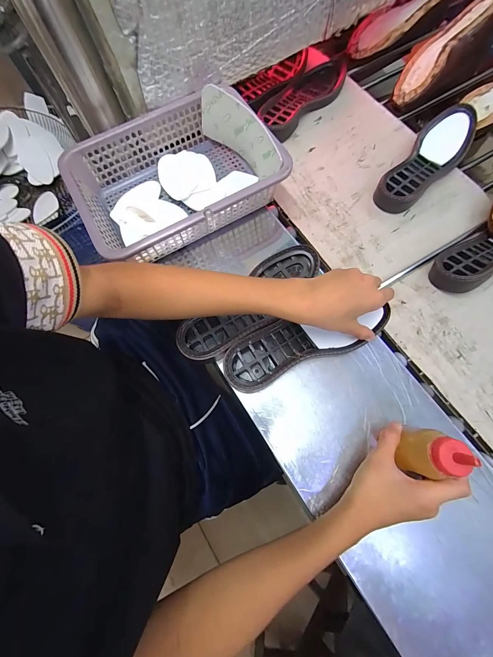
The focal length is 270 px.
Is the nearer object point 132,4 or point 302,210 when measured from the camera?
point 132,4

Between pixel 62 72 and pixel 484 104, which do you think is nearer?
pixel 62 72

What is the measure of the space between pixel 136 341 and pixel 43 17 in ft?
1.45

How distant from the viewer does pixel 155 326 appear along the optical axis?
51.1 centimetres

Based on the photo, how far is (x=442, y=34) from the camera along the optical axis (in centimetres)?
53.4

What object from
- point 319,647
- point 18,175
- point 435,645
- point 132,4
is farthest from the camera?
point 18,175

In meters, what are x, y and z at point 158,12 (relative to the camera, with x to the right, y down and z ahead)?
(-0.121, -0.434, 0.373)

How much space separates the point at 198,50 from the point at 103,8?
0.458 ft

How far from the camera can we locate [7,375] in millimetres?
195

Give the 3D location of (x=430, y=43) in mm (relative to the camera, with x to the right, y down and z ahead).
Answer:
(368, -572, 544)

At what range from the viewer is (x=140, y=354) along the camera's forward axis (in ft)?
1.49

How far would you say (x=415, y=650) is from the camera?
0.31m

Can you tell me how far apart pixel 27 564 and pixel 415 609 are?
418 mm

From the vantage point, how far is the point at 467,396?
15.90 inches

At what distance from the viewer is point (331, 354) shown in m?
0.39

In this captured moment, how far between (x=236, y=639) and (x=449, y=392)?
1.320ft

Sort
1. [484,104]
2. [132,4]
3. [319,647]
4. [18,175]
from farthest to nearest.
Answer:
[18,175]
[319,647]
[484,104]
[132,4]

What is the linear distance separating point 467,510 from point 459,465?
14.5 cm

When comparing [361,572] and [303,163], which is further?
[303,163]

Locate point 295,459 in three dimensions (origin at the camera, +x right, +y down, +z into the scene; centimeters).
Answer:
(6.7, 17.9, 37.2)

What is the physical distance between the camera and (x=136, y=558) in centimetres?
23.5

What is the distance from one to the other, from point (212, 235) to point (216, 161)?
0.527 ft

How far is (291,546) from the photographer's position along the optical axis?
0.31 m
